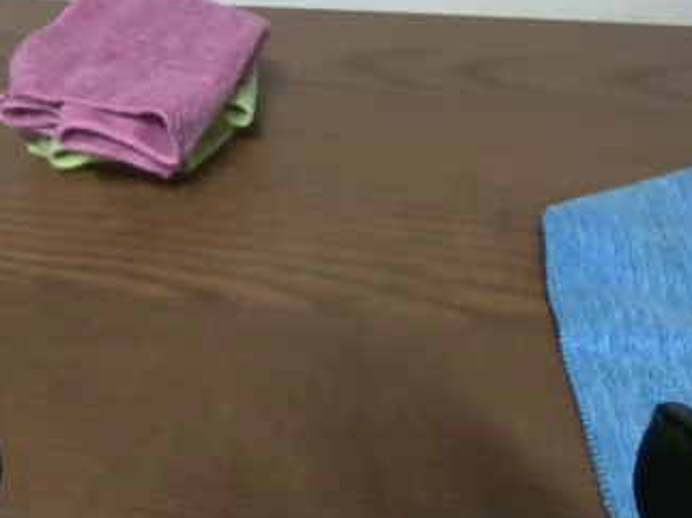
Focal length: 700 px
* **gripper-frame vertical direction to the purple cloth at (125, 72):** down
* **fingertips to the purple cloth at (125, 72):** 0.336 m
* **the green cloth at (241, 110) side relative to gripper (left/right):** left
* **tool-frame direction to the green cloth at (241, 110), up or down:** down
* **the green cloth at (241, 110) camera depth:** 0.420 m
